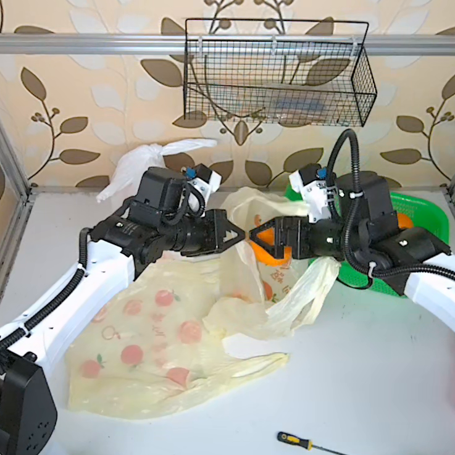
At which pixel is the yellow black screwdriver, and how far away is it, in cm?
(283, 436), 82.0 cm
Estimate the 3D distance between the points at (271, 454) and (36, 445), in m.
0.48
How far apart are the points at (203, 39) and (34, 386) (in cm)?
74.8
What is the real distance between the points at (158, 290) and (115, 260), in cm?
47.6
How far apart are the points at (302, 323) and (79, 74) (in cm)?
71.9
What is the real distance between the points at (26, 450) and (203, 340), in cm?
52.1
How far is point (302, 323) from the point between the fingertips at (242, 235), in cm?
18.0
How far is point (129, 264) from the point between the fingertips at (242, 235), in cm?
27.1
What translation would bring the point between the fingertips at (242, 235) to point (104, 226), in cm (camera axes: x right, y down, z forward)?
-19.6, -1.2, -19.1
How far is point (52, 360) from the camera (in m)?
0.48
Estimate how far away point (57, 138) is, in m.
1.14
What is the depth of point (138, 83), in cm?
101.9
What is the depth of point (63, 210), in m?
1.22
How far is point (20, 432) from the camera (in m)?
0.44
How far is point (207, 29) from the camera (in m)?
0.92
